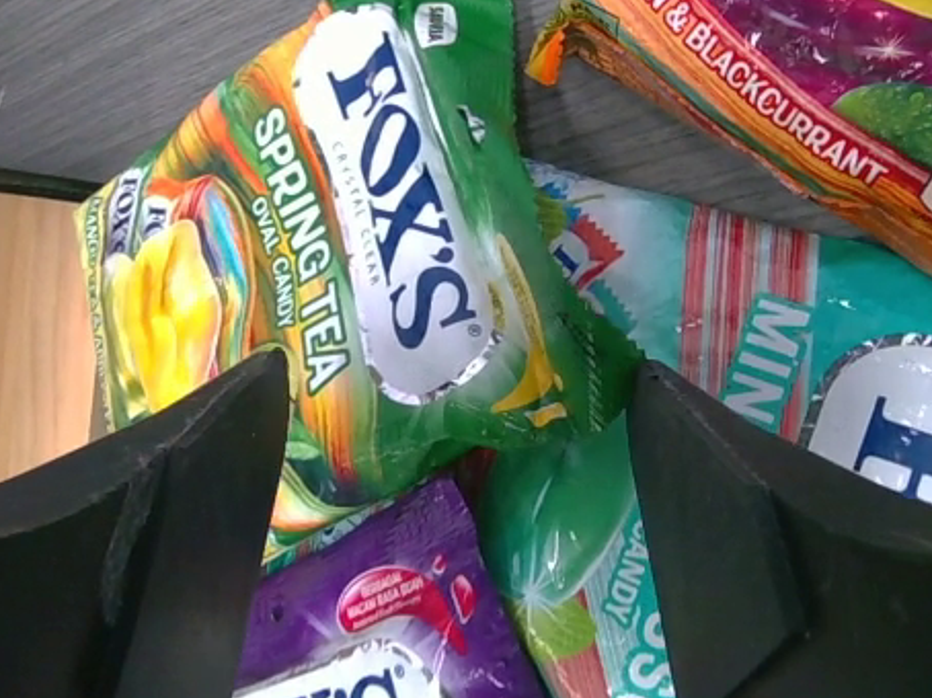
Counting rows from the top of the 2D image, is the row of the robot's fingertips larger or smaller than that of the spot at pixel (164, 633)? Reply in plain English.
The row number is smaller for the robot's fingertips.
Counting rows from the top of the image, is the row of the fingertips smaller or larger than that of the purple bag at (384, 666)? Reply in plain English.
The row number is smaller for the fingertips.
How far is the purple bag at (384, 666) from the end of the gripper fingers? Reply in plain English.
About 0.061 m straight-line.
